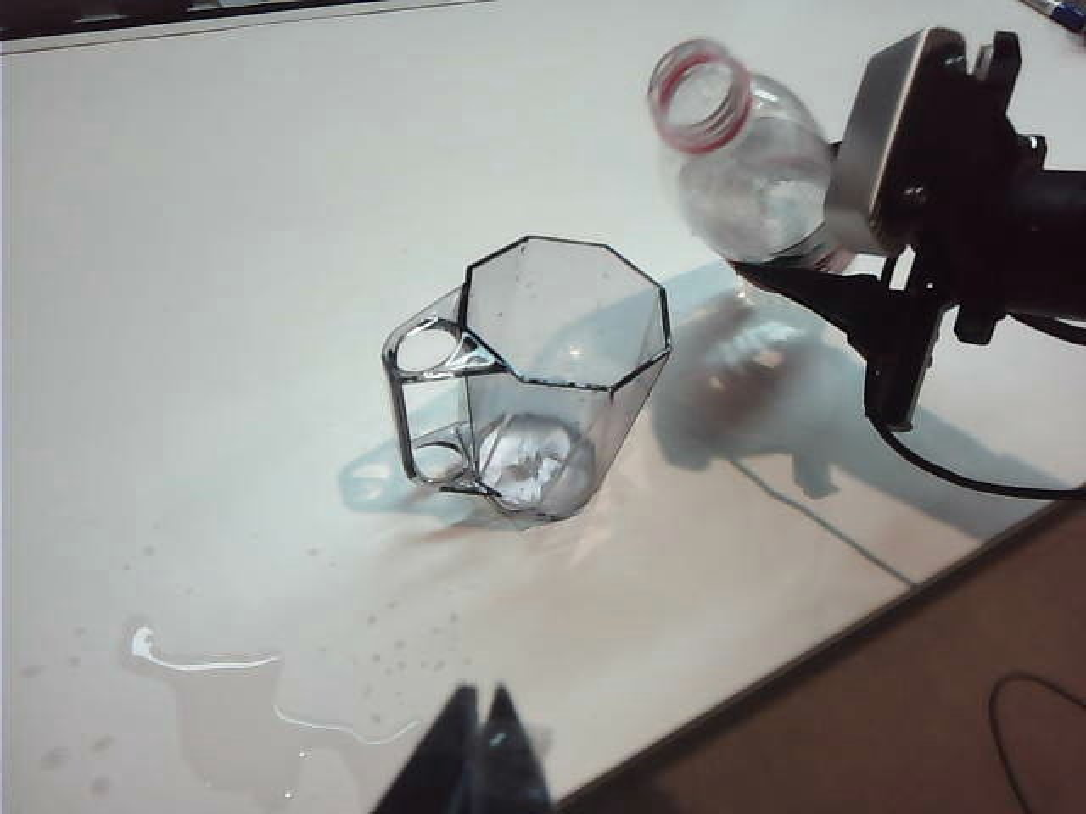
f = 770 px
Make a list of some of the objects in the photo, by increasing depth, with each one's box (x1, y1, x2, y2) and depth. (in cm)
1. water puddle: [126, 626, 419, 811]; 27.1 cm
2. clear plastic mug: [382, 236, 670, 519]; 33.0 cm

